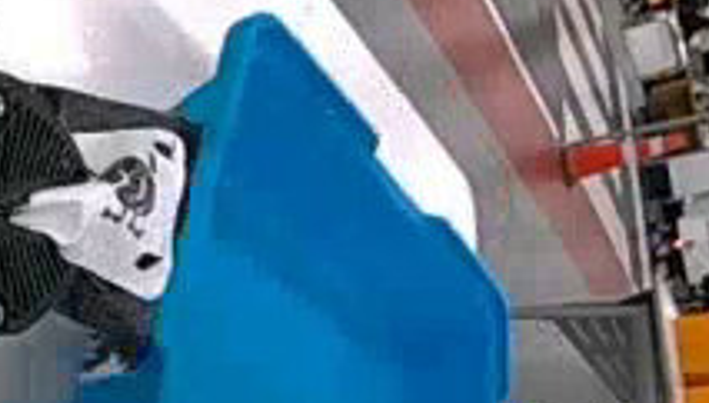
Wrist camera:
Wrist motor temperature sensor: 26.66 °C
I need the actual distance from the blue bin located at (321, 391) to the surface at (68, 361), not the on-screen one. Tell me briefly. I'd say 18.7 centimeters.
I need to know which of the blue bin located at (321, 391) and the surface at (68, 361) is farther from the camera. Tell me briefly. I think the blue bin located at (321, 391).
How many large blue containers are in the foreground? Just one
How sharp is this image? The image is blurry and low in detail, with soft edges throughout.
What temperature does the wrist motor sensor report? The wrist motor sensor reports 26.66 °C.
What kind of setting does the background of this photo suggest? It looks like an indoor workspace or storage area, with a metal frame and assorted items in the background.
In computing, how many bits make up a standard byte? A standard byte is made up of eight bits.
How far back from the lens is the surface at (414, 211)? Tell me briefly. About 43.2 centimeters.
